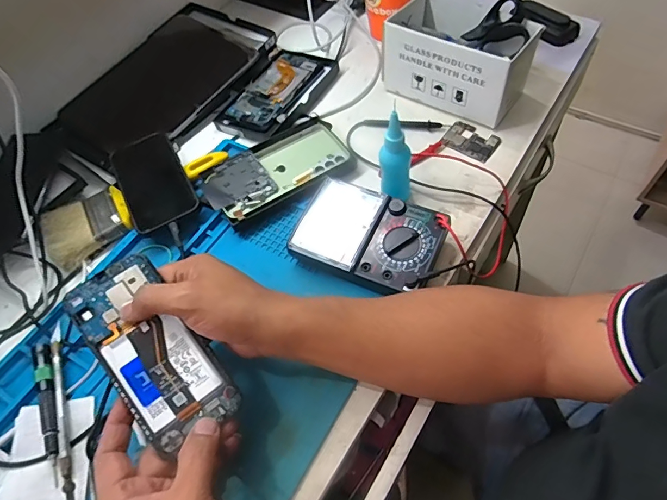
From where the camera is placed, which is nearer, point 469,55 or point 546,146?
point 469,55

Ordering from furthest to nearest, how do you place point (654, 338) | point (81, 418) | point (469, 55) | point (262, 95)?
point (262, 95), point (469, 55), point (81, 418), point (654, 338)

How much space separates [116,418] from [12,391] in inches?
6.72

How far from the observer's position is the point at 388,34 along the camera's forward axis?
0.564 meters

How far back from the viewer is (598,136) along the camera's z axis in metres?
1.482

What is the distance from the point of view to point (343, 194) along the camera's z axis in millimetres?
482

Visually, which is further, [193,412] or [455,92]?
[455,92]

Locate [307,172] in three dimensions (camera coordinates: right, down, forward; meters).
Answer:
(-0.031, -0.096, 0.540)

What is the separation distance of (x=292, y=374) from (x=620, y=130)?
1.605 meters

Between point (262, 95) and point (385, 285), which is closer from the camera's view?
point (385, 285)

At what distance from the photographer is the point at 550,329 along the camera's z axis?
0.346m

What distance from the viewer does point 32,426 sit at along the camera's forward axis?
423mm

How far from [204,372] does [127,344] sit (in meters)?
0.065

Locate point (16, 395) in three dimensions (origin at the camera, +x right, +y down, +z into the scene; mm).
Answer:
(-303, 140, 448)

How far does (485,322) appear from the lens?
35.4 centimetres

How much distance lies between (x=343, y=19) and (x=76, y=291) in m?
0.603

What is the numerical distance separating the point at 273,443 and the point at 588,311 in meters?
0.290

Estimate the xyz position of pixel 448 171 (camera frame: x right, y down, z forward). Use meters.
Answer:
(0.143, -0.097, 0.526)

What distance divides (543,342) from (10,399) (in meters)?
0.497

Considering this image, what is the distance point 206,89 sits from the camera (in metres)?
0.643

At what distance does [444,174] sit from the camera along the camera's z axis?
1.735ft

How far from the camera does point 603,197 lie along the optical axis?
1346 millimetres

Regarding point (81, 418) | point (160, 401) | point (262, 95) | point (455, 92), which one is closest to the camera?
point (160, 401)
